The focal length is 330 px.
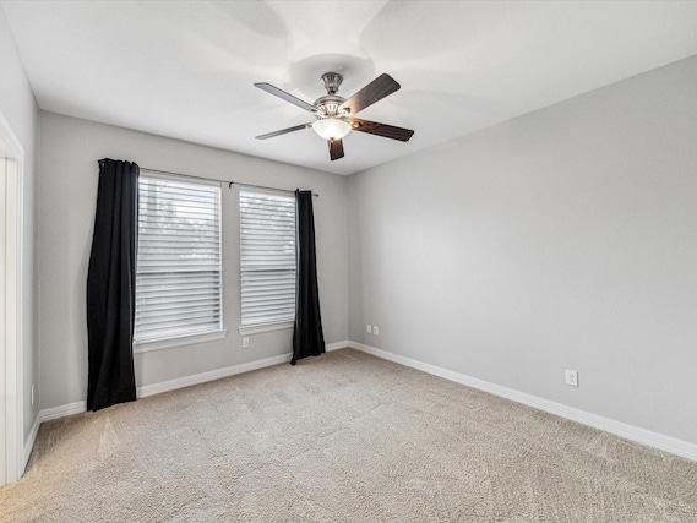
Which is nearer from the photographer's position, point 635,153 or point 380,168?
point 635,153

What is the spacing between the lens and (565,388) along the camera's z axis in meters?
2.88

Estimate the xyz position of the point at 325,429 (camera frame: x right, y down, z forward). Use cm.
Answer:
(-20, 135, 263)

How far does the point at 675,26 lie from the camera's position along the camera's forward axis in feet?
6.57

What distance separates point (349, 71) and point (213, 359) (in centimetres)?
319

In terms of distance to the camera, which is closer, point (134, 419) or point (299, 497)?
point (299, 497)

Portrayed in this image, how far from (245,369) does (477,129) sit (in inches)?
146

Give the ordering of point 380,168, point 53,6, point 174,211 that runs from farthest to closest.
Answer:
point 380,168
point 174,211
point 53,6

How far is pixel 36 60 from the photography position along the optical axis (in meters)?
2.07

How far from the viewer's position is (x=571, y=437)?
2.53 meters

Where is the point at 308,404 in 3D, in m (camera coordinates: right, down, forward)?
(-0.39, 1.34, 3.06)

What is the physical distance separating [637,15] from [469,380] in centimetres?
312

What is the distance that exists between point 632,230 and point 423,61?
1.97 meters

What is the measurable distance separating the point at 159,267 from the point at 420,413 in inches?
114

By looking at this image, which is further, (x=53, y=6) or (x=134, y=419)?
(x=134, y=419)

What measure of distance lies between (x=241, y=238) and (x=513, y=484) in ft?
11.1

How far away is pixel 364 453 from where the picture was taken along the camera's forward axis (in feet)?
7.57

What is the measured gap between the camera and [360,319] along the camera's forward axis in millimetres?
4833

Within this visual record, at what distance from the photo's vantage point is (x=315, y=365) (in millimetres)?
4129

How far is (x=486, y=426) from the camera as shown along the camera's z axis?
2698mm

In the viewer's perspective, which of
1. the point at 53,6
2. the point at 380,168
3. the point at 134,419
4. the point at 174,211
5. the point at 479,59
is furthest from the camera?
the point at 380,168

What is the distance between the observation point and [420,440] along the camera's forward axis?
249 cm

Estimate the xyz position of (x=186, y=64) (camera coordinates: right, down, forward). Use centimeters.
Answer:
(-109, -132, 216)
